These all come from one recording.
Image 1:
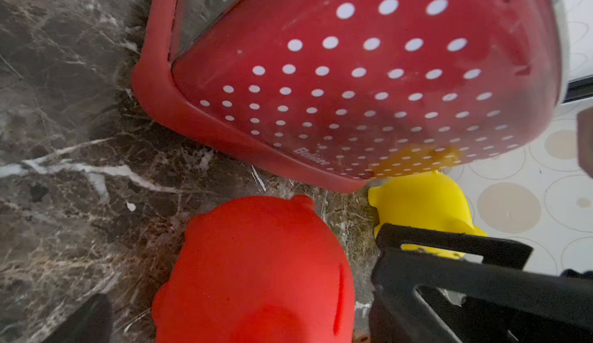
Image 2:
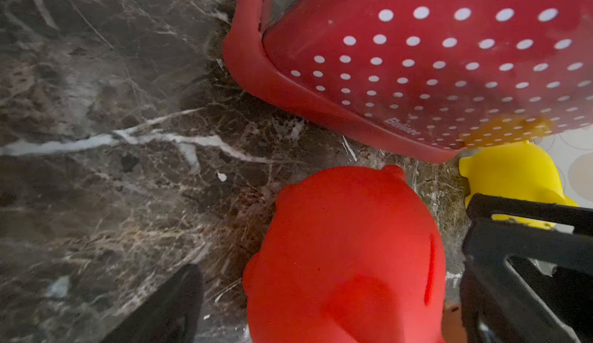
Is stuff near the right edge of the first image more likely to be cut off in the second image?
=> yes
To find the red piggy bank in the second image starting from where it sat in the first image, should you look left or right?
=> right
